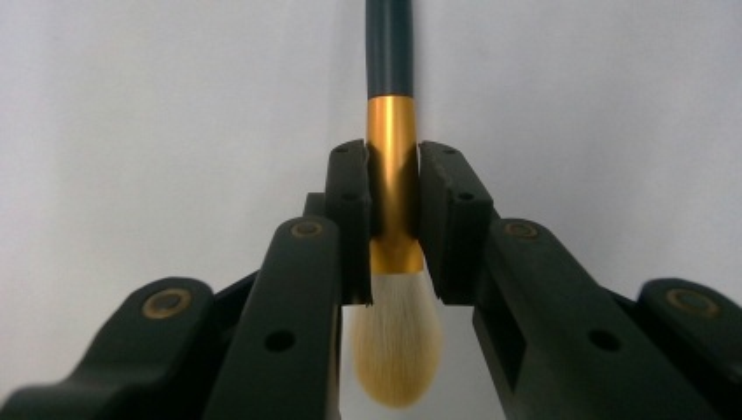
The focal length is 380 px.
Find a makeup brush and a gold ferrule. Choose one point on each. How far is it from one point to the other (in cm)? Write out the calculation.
Makeup brush: at (394, 331), depth ≈ 9.4 cm
Gold ferrule: at (392, 139), depth ≈ 9.8 cm
Difference across the image ≈ 4.8 cm
Depth difference = 9.8 - 9.4 = 0.4 cm
Distance = √(difference across the image² + depth difference²) = √(4.8² + 0.4²) = 4.8 cm
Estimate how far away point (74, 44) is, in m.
0.12
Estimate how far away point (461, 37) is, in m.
0.12
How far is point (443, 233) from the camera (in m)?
0.08
